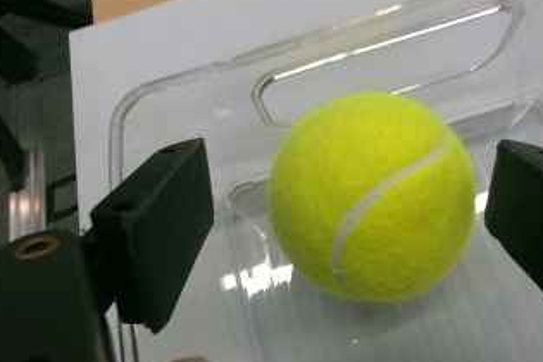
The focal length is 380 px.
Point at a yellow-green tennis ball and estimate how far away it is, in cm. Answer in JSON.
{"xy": [373, 183], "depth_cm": 9.8}
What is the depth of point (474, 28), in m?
0.183
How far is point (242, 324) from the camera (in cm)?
14.8
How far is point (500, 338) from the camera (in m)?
0.136
